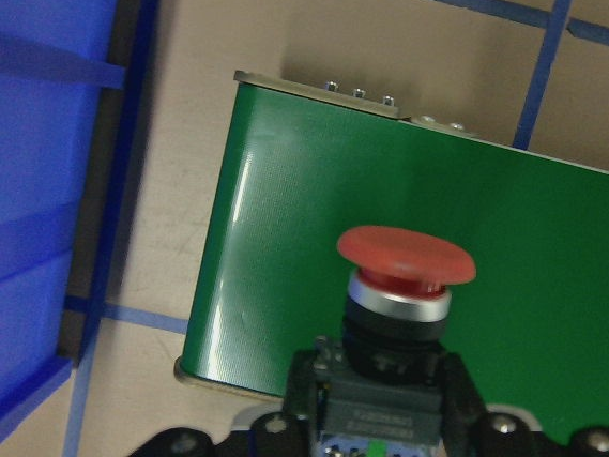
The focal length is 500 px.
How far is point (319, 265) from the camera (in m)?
0.250
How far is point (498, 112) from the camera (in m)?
0.304
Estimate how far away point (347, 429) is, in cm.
13.9
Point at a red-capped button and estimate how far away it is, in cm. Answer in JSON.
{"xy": [400, 261], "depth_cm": 15.3}
